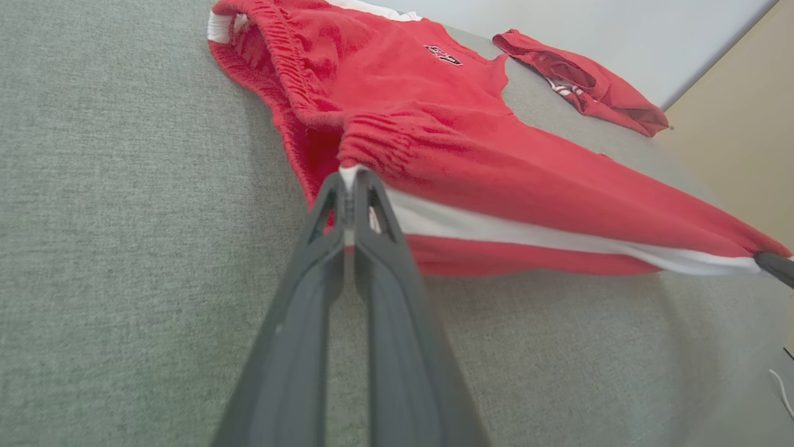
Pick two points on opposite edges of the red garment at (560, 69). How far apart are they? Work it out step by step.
True size ≈ 25.4 cm
Edges: (503, 33), (658, 131)
Size in pixels = √((658 − 503)² + (131 − 33)²) = 183 px
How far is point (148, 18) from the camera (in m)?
0.242
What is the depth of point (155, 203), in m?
0.164
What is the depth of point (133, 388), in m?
0.124
